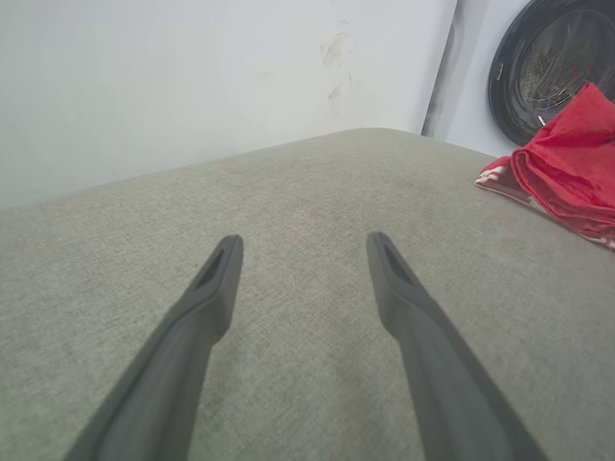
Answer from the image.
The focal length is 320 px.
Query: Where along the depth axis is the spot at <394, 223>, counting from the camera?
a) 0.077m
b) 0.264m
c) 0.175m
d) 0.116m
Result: b
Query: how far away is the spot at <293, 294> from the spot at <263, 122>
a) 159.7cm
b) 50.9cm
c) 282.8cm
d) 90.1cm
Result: b
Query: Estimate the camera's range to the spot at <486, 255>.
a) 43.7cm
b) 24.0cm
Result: b
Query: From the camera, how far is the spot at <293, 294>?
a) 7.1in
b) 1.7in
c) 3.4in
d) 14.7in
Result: a
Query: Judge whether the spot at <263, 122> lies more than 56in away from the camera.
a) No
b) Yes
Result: a
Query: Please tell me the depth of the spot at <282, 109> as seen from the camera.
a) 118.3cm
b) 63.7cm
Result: b
